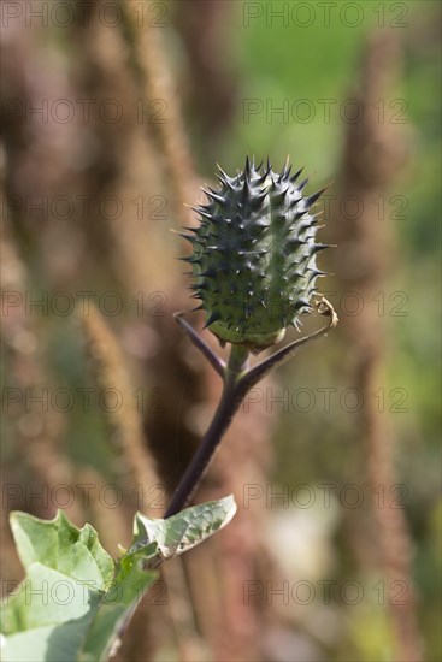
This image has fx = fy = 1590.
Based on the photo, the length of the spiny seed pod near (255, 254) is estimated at 5 centimetres.
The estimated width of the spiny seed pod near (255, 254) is 3 centimetres.
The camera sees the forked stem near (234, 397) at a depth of 40 centimetres.
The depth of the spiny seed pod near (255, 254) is 41 centimetres.
